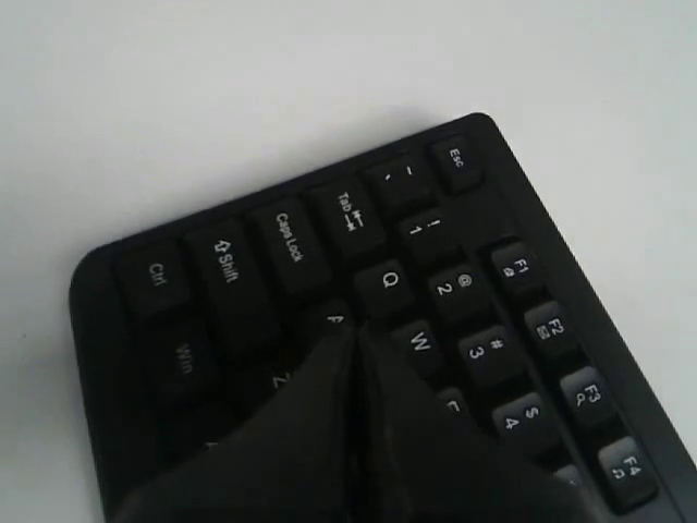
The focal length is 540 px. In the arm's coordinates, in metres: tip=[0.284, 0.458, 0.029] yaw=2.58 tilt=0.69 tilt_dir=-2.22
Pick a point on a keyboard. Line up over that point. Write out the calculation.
Keyboard: pixel (425, 234)
Going straight down, the gripper lands at: (340, 397)
Gap right in the picture: about 0.023 m
Gap up in the picture: about 0.045 m
Picture right, in the arm's axes = (cos(yaw), sin(yaw)) = (cos(2.58), sin(2.58)) = (-0.846, 0.533)
Picture up, in the arm's axes = (-sin(yaw), cos(yaw)) = (-0.533, -0.846)
Move = gap right * picture right + gap up * picture up = 0.023 * (-0.846, 0.533) + 0.045 * (-0.533, -0.846) = (-0.043, -0.026) m
Target = tip + move = (0.284, 0.458) + (-0.043, -0.026) = (0.241, 0.432) m
Length of the move = sqrt((-0.043)^2 + (-0.026)^2) = 0.050 m
Lined up to begin with (within 0.02 m)? 0.050 >= 0.02, so no
